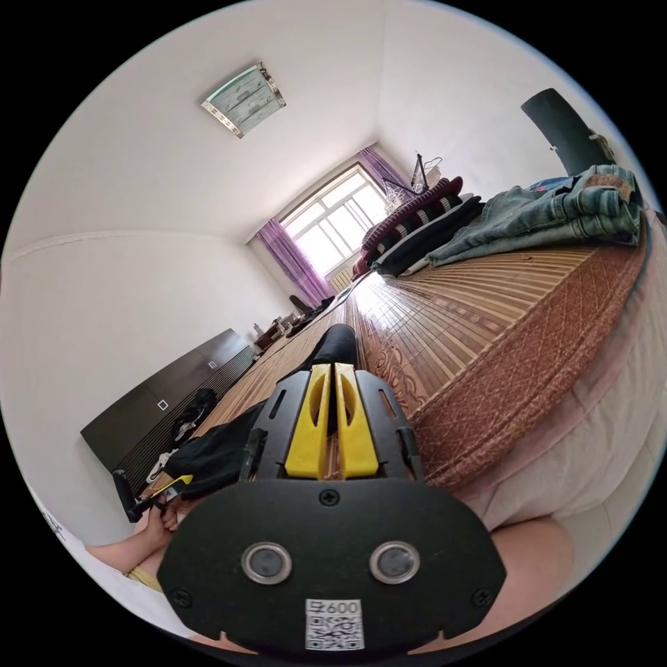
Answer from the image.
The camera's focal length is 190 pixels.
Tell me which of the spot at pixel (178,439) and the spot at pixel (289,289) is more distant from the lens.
the spot at pixel (289,289)

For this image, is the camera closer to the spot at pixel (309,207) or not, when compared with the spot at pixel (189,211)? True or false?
false

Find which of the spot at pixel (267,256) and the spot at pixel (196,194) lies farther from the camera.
the spot at pixel (267,256)

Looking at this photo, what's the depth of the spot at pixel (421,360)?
about 0.6 feet

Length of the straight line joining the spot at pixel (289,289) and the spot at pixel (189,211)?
about 9.6 feet

